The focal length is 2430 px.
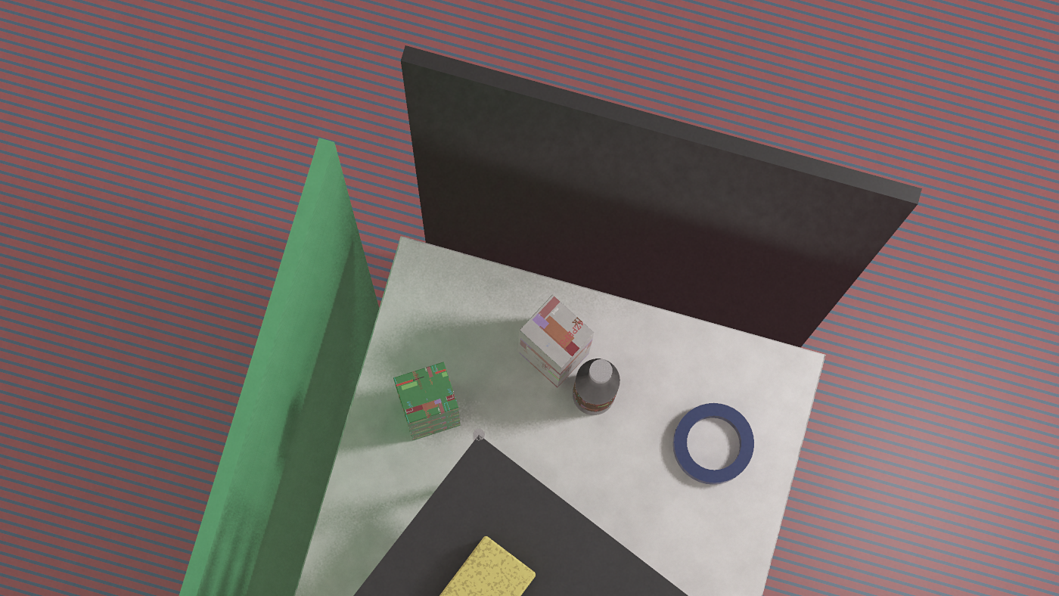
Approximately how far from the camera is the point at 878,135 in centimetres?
436.0

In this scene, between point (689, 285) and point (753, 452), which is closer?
point (753, 452)

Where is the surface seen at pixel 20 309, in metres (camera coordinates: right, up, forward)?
(-0.898, -0.021, 4.281)

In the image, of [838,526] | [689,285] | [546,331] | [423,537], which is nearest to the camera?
[423,537]

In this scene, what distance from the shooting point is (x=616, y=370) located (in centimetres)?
327.5

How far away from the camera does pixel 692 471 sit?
132.83 inches

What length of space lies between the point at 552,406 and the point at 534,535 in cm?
60.4

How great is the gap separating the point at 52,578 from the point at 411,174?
0.947 m

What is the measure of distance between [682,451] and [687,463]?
0.057 feet

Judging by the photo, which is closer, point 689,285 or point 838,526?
point 689,285

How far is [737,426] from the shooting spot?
338.6 cm

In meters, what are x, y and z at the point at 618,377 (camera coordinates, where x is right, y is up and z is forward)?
(0.120, -0.108, 3.273)

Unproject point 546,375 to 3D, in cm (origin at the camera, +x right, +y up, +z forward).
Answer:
(2.4, -10.9, 339.6)

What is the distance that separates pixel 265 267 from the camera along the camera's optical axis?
4.301 m

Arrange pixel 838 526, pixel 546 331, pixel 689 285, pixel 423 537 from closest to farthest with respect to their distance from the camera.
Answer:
1. pixel 423 537
2. pixel 546 331
3. pixel 689 285
4. pixel 838 526

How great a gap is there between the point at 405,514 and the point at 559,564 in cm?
60.3

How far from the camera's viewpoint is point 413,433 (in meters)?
3.325

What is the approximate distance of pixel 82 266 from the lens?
4296 mm

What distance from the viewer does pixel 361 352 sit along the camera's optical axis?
4119 mm

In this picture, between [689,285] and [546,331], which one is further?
[689,285]

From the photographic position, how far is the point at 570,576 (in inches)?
110.75

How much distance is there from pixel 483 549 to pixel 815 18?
1880 millimetres

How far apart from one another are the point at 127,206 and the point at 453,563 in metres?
1.695
